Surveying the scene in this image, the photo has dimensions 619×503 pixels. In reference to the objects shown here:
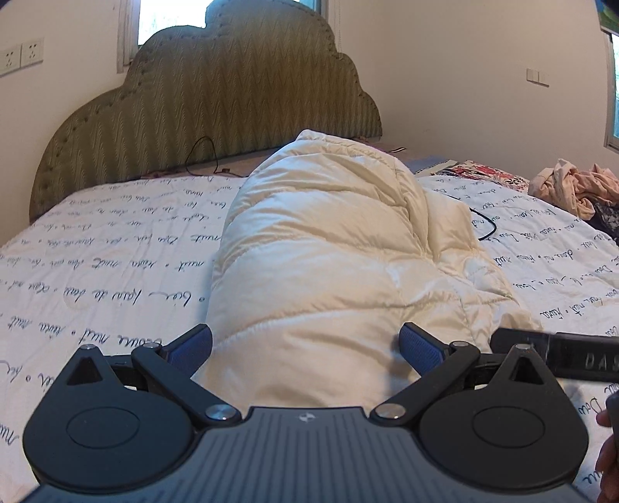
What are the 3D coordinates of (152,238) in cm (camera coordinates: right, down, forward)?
(-23.3, -2.7, 39.7)

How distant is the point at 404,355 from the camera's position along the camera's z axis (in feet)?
0.403

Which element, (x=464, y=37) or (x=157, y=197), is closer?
(x=157, y=197)

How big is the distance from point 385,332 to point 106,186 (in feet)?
2.513

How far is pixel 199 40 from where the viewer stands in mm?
822

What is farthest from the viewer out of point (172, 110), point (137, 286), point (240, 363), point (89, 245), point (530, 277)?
point (172, 110)

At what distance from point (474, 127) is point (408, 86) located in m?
0.582

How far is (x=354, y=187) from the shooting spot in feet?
0.725

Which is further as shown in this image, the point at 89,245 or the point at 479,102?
the point at 479,102

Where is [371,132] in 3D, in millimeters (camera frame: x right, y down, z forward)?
(487, -908, 1955)

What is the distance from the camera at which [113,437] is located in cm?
4.3

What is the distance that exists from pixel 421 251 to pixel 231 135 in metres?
1.123

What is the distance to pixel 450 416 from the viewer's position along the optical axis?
0.054m

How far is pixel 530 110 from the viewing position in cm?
128.9

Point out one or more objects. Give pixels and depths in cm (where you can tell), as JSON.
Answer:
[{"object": "thin black cable", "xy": [495, 228]}, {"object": "scalloped headboard", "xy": [217, 101], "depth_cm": 100.2}, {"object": "bed", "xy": [115, 247], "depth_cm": 36.8}, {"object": "cream quilted jacket", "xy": [329, 247], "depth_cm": 17.3}]

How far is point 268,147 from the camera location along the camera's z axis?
1310 mm

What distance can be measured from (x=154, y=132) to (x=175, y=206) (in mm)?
563

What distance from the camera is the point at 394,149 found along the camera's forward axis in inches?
60.74
